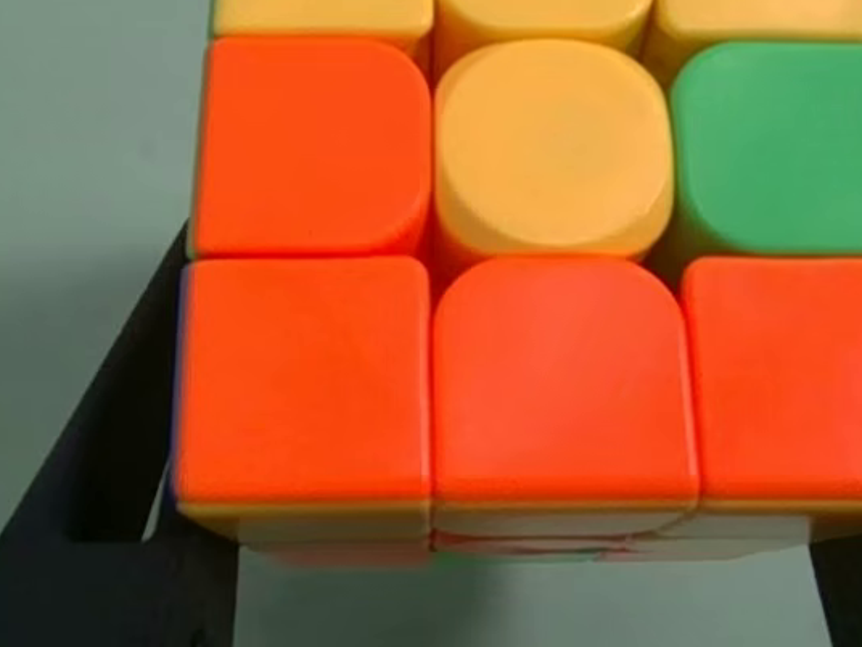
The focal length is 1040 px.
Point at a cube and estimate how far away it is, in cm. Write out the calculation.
Position in the image: (558, 158)
Opposite edges: (434, 154), (672, 145)
Size in the image = √((672 − 434)² + (154 − 145)²) = 238 px
True size ≈ 2.0 cm
Depth = focal length × true size ÷ size in the image = 1040 × 2.0 ÷ 238 = 8.7 cm
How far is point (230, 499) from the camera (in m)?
0.08
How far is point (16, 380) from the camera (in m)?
0.15
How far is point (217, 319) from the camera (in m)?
0.08
